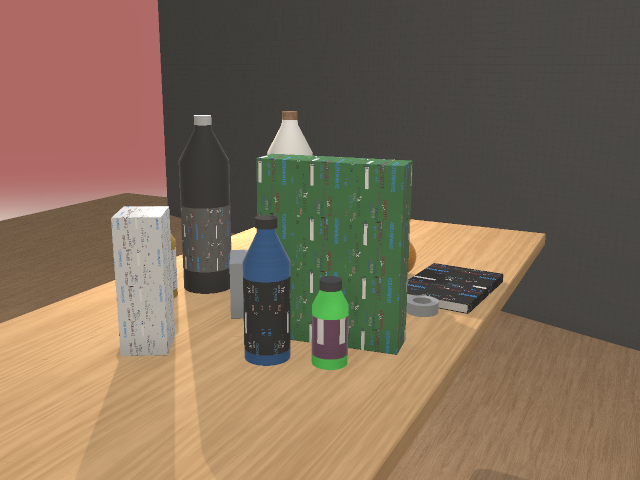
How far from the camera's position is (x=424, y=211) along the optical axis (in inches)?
157.11

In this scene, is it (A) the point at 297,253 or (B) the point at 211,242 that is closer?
(A) the point at 297,253

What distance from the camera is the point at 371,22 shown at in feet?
13.274

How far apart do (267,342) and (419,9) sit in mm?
3281

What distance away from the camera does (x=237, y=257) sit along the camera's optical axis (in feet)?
3.568

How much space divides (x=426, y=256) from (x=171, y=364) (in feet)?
2.316

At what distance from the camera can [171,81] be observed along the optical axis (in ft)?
18.785

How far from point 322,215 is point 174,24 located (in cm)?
508.6

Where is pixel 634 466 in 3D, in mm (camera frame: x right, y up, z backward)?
(1058, -762, -2257)

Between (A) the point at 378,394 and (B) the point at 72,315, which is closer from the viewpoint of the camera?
(A) the point at 378,394

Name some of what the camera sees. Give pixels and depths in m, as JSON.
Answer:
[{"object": "box", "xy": [343, 239], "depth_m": 0.931}]

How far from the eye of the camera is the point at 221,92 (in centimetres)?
524.1

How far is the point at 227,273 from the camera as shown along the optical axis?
121.3cm

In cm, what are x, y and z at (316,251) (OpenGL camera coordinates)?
(-0.5, -1.6, -94.9)

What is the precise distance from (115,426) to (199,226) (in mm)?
478

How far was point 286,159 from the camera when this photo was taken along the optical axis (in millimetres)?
932

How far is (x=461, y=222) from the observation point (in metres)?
3.812
